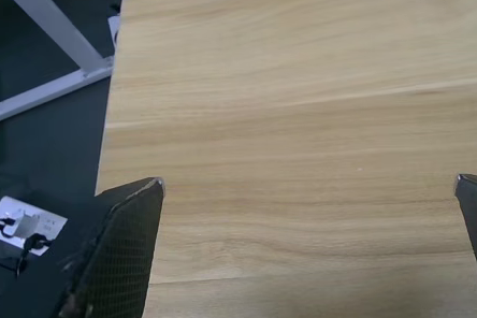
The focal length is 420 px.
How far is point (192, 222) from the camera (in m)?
0.19
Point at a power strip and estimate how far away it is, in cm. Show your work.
Location: (26, 221)
Endpoints: (17, 247), (33, 205)
Span in the image = sqrt((33 - 17)^2 + (247 - 205)^2) = 45 px
Physical span: about 9.1 cm
Depth = focal length * physical span / span in the image = 420 * 9.1 / 45 = 84.9 cm
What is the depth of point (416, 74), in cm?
20.0
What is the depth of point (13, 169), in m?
0.99
